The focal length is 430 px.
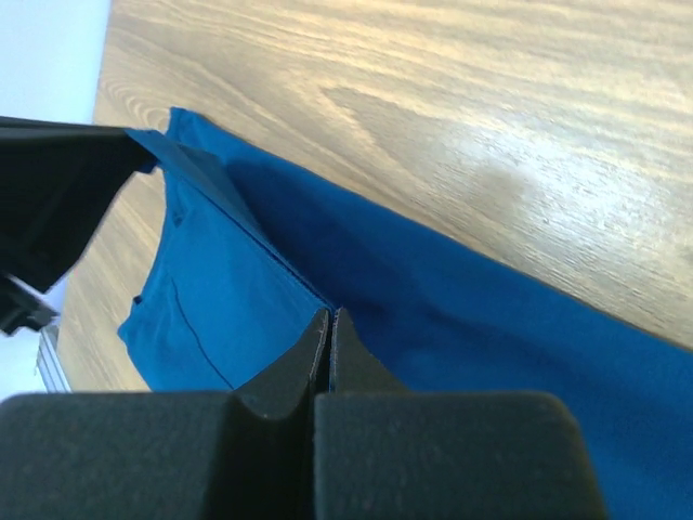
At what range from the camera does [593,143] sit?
5.93 inches

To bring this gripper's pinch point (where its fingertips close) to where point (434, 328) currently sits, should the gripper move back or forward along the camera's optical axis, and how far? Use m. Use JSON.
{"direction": "forward", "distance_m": 0.039}

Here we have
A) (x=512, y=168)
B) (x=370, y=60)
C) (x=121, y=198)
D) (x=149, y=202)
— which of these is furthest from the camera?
(x=121, y=198)

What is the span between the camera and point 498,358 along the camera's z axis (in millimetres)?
169

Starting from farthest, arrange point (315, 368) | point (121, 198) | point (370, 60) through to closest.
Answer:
point (121, 198), point (370, 60), point (315, 368)

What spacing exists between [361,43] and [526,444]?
0.228m

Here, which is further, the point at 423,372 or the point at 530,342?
the point at 423,372

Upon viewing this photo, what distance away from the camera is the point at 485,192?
0.178 metres

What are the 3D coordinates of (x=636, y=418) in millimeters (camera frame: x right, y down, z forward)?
(96, 52, 140)

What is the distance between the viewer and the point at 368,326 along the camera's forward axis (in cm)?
21.1

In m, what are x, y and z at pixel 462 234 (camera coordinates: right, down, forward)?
(0.049, -0.012, 0.185)

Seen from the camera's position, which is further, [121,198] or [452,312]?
[121,198]

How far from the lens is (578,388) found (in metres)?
0.151

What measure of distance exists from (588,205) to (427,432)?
0.148m

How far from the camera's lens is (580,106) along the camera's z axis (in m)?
0.153

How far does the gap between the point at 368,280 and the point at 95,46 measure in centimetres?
49.0

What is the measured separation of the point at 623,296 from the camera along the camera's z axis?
0.478 ft

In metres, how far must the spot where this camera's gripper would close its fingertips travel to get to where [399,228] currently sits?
0.072

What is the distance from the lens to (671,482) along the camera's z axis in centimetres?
13.5

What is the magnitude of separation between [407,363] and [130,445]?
0.172m

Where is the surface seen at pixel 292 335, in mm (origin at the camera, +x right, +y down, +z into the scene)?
(-32, 41, 239)

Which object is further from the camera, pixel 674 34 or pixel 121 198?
pixel 121 198

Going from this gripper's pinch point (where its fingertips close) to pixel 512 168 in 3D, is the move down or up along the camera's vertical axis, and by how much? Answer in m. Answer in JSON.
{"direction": "up", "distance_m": 0.057}

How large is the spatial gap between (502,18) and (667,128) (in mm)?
77

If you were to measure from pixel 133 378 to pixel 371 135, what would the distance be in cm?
35.4

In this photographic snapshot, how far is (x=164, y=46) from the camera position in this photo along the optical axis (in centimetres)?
36.5

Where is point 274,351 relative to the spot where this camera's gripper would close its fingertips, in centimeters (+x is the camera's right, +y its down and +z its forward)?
(-3.8, 3.2, 9.8)
